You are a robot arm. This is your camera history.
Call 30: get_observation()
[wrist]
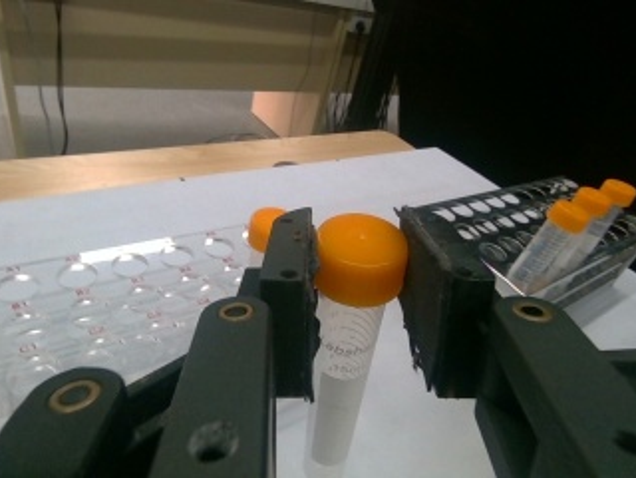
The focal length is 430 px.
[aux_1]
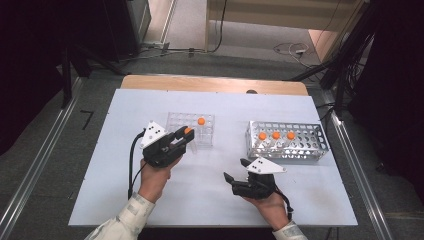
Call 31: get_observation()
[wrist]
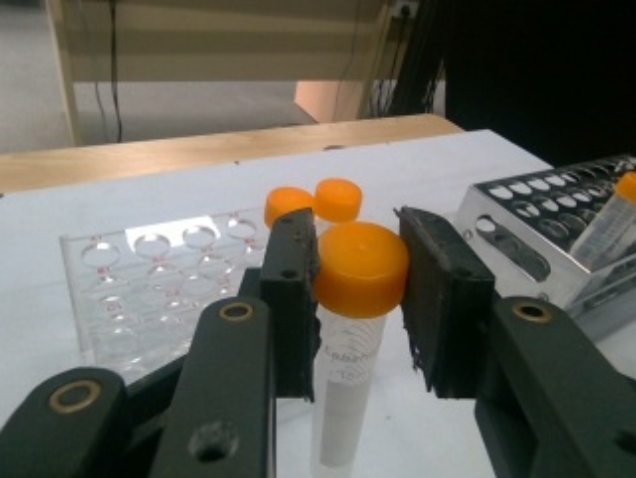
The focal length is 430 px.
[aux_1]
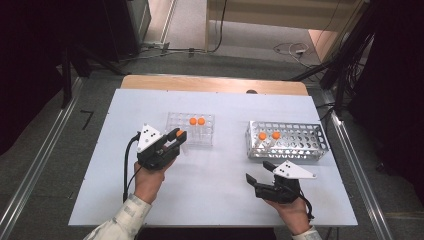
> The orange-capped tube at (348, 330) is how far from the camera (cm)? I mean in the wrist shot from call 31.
10.0
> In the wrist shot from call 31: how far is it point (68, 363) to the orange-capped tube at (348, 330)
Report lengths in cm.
19.8
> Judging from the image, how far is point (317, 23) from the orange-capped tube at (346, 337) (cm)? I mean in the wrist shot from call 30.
173.2
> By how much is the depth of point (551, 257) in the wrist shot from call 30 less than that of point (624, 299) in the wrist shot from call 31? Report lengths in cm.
9.7
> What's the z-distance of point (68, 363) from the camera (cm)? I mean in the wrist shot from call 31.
23.0
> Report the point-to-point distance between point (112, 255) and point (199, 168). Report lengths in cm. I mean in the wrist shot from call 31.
21.7
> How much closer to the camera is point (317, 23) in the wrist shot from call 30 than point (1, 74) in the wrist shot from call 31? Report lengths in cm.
43.8
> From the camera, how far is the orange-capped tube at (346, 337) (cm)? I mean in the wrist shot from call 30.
10.1
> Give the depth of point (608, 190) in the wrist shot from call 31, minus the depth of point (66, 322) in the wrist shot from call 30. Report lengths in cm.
17.9
